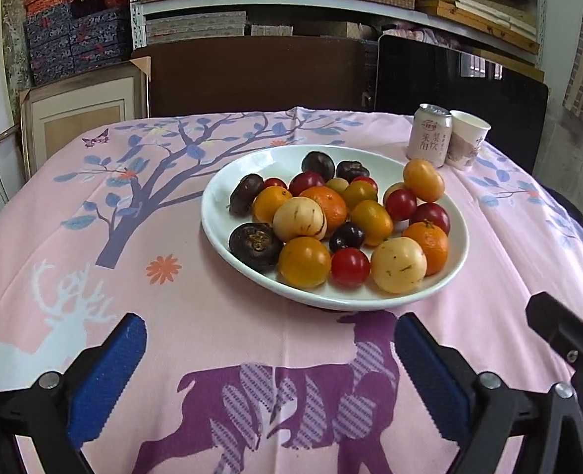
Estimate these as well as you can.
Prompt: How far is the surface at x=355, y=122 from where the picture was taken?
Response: about 55.0 centimetres

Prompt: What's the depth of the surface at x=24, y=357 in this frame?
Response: about 14.7 centimetres

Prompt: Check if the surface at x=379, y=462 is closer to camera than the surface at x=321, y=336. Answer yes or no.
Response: yes

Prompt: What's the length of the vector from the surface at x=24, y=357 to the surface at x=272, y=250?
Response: about 21.4 centimetres

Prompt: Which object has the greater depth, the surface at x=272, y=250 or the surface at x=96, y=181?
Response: the surface at x=96, y=181

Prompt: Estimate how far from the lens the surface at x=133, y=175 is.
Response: about 36.5 centimetres

